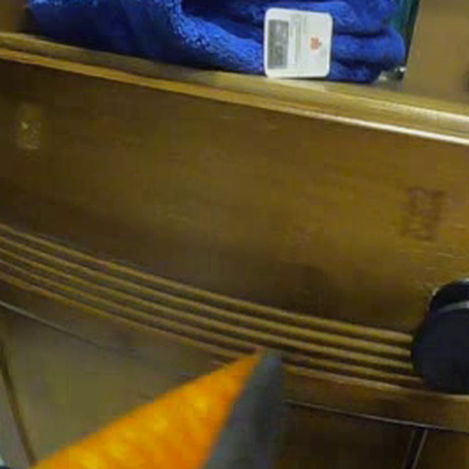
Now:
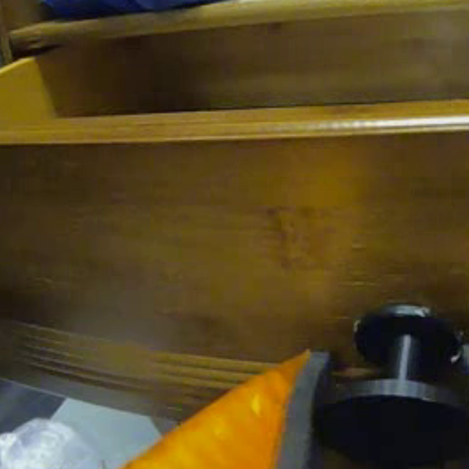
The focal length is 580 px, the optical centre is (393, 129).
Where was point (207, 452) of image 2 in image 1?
on the gripper
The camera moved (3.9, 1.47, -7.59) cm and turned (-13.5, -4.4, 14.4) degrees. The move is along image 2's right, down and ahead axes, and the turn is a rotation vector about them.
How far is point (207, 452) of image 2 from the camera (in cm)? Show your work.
Match in image 1: it moves with the camera, so can't triangulate
Depth ≈ 9.6 cm
